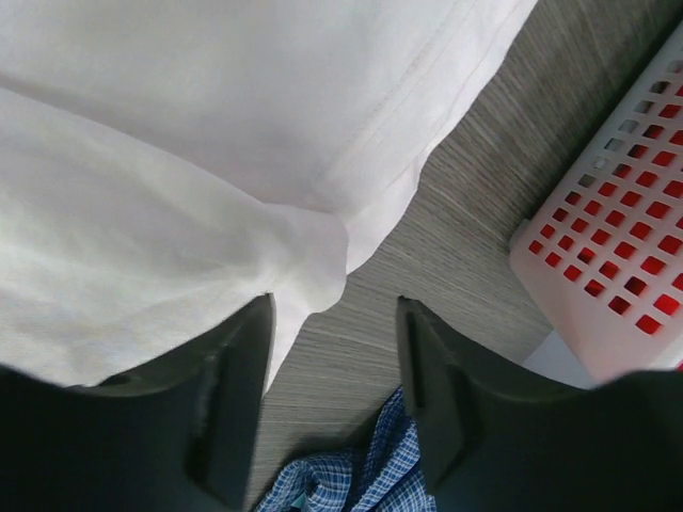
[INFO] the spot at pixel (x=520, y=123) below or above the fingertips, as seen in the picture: above
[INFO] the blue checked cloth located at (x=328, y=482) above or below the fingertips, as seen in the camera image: below
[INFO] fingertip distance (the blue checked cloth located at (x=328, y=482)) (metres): 0.149
